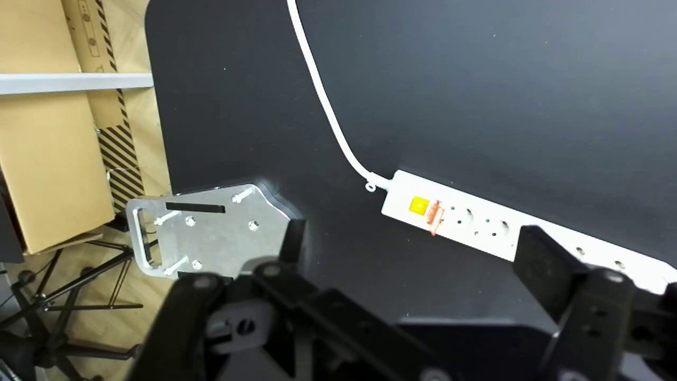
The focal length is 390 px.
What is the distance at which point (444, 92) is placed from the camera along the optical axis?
443mm

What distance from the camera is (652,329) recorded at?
112 millimetres

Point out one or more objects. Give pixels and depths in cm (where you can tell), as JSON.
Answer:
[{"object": "metal plate", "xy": [216, 238], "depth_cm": 55.7}, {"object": "thick white cord", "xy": [332, 119]}]

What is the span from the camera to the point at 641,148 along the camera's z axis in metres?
0.412

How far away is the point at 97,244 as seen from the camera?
156.1 centimetres

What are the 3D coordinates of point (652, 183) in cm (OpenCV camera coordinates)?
(33.6, -1.0, 41.9)

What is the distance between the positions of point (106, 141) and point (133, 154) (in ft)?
0.392

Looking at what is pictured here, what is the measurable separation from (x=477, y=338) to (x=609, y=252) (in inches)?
16.82

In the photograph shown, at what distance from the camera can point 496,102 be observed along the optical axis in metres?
0.432

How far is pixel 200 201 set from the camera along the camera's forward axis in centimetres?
54.3

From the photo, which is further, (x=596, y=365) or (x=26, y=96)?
(x=26, y=96)

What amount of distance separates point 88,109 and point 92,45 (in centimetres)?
24.4

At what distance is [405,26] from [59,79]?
1.018 m

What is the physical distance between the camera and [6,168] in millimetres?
1006

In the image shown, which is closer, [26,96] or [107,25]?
[26,96]

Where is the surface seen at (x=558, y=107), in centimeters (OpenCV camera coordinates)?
(23.5, -9.1, 42.0)

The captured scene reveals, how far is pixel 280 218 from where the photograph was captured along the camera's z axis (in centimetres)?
52.2

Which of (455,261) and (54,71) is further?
(54,71)
